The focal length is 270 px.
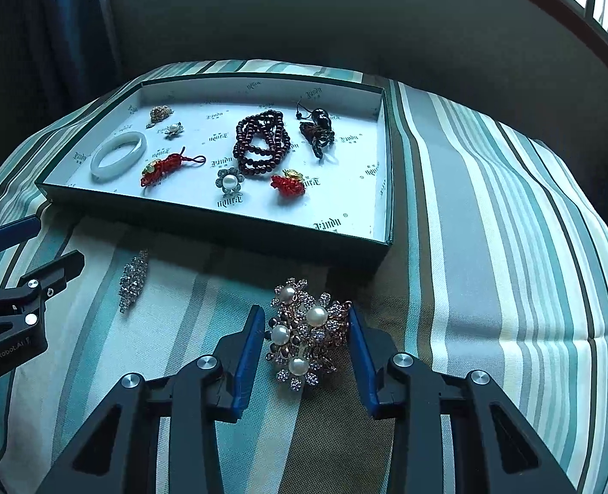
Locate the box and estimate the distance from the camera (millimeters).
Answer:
(225, 234), 151 millimeters

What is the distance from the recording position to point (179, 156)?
201mm

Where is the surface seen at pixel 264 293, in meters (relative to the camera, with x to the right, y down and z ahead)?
(-0.023, 0.026, 0.149)

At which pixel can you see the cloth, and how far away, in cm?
(495, 225), 18.7 cm

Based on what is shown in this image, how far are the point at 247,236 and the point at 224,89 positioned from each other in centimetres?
23.4

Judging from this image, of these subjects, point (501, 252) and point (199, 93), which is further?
point (199, 93)

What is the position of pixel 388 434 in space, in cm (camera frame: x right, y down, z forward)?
(4.4, 9.7, 10.6)

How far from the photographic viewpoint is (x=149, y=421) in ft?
0.189

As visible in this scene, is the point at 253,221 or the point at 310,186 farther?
the point at 310,186

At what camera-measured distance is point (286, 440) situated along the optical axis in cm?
10.4

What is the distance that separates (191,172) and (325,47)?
0.591m

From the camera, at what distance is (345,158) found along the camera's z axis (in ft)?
0.713

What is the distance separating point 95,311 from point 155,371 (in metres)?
0.065

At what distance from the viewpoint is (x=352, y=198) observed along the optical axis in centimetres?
19.1

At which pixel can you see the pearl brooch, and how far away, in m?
(308, 332), 0.116 m

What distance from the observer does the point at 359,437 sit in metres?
0.105

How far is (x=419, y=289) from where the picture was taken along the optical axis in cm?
15.1

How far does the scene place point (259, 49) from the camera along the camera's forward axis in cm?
57.7

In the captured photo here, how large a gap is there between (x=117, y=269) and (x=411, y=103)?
428mm

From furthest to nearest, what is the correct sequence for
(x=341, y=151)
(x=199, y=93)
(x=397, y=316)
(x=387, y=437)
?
1. (x=199, y=93)
2. (x=341, y=151)
3. (x=397, y=316)
4. (x=387, y=437)
